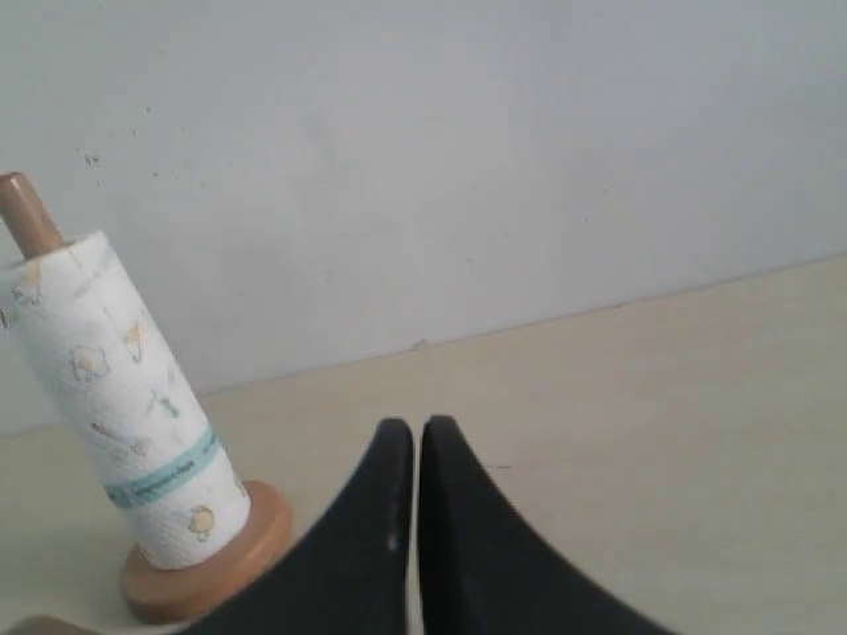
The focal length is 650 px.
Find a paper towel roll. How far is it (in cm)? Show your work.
Location: (95, 349)
Endpoints: (42, 257), (211, 555)
Size in pixels = √((211 - 42)² + (555 - 257)²) = 343 px
Physical size ≈ 24.4 cm
Depth = focal length · physical size / size in pixels = 650 · 24.4 / 343 = 46.2 cm
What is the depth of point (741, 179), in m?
0.613
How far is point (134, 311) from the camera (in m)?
0.457
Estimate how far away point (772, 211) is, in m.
0.620
